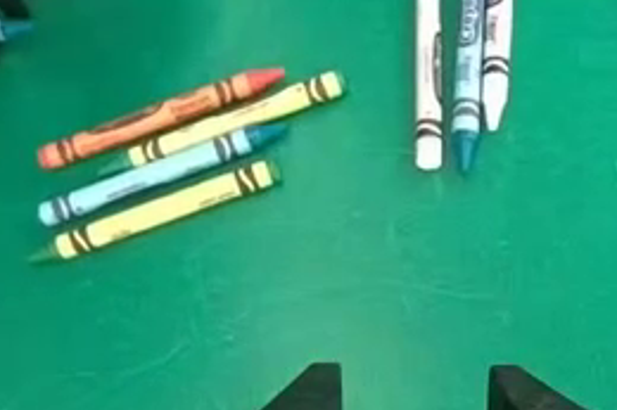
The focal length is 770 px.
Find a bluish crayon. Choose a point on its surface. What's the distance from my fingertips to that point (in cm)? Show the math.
Where the fingertips would meet: at (431, 407), depth ≈ 10.9 cm
Bluish crayon: at (247, 141), depth ≈ 26.6 cm
Forward = object depth - fingertip depth = 26.6 - 10.9 = 15.7 cm
Right of the fingertips ≈ -4.8 cm
Down from the fingertips ≈ -6.5 cm
Distance = √(forward² + right² + down²) = √(15.7² + (-4.8)² + (-6.5)²) = 17.7 cm
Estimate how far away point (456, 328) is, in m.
0.240
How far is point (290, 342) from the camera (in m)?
0.247
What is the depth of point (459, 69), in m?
0.259
